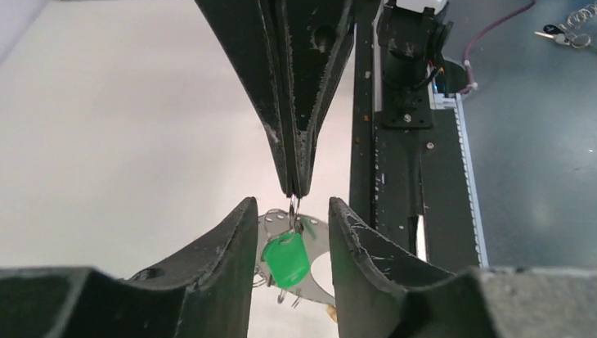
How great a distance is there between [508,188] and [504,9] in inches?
14.67

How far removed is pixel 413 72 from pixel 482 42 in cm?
18.0

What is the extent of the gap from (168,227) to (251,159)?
14.9 centimetres

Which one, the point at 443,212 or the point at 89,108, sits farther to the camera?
the point at 89,108

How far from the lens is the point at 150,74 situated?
2.088 feet

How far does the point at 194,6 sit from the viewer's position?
28.65 inches

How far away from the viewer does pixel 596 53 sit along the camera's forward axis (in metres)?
0.554

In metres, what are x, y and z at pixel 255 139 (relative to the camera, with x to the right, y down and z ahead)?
(-0.066, -0.045, 0.538)

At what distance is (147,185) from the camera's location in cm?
51.5

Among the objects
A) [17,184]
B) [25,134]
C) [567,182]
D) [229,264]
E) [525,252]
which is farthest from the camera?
[25,134]

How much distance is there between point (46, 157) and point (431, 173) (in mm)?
594

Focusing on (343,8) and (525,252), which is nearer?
(343,8)

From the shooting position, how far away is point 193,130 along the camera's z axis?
1.836 feet

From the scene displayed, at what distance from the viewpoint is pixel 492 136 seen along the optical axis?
0.495m

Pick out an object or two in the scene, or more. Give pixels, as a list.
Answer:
- green-headed key (285, 259)

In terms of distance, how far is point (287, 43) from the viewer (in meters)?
0.105

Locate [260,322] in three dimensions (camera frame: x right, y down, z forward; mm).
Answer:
(-44, 177, 406)

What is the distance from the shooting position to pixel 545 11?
61.4 centimetres
